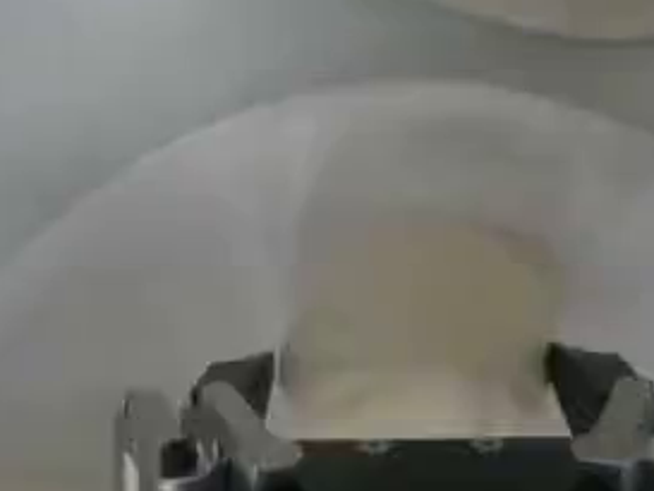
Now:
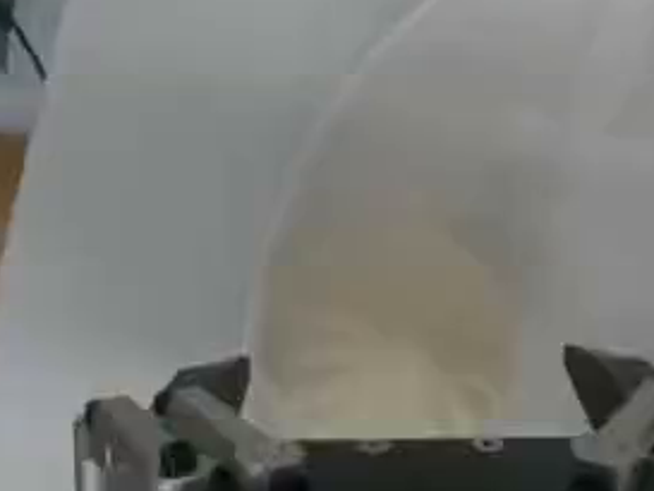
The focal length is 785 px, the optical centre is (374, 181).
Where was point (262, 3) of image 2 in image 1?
out of view
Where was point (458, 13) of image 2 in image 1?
[105, 224]
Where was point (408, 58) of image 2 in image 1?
[46, 279]
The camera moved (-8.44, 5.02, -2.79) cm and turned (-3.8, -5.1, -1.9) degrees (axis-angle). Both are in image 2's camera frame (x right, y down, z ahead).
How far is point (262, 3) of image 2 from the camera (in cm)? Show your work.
In image 1: out of view, so can't triangulate
Depth ≈ 28.7 cm
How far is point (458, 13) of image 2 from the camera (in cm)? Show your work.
In image 1: (105, 224)
Lens distortion: small
With the camera's turn undone = (105, 224) rotated by (3.8, 5.1, 1.9) degrees = (181, 164)
Shift in x = 181 - 458 = -277 px
Pixels from centre = 181 - 374 = -193 px
Depth = (focal length × move right - pixels from centre × move ahead) / shift = (785 × (-8.44) - (-193) × (-2.79)) / (-277) = (-6625.4 - 538.47) / (-277) = -7163.87 / (-277) = 25.9 cm
